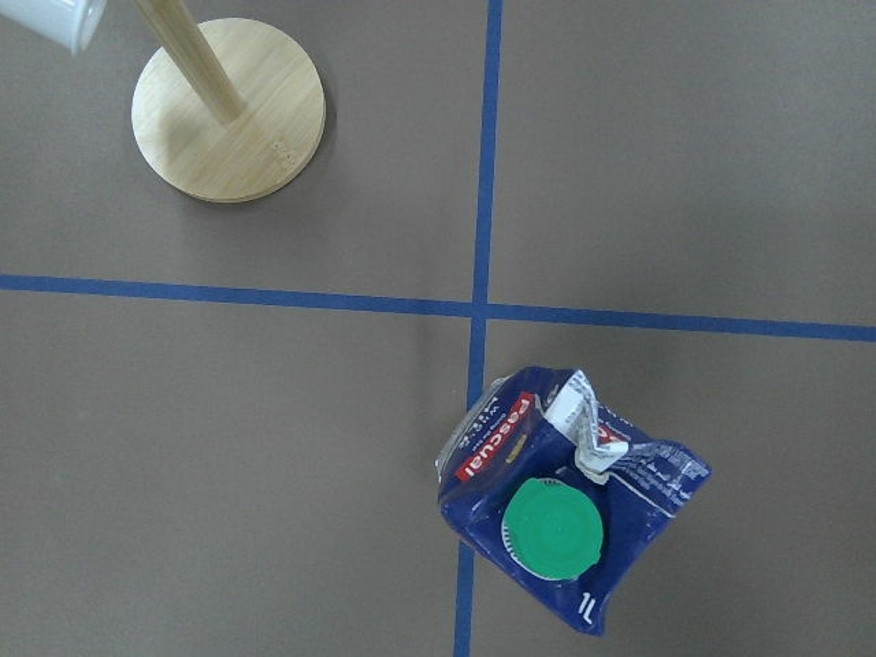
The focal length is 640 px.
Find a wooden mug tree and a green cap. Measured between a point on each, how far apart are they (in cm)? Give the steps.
Wooden mug tree: at (229, 99), depth ~ 39.2 cm
Green cap: at (552, 523), depth ~ 20.9 cm
Difference in the image plane ~ 26.5 cm
Depth difference = 39.2 - 20.9 = 18.3 cm
Distance = sqrt(difference in the image plane**2 + depth difference**2) = sqrt(26.5**2 + 18.3**2) = 32.2 cm
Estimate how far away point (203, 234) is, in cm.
41.8
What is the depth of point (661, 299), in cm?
41.5
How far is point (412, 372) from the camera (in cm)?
40.9
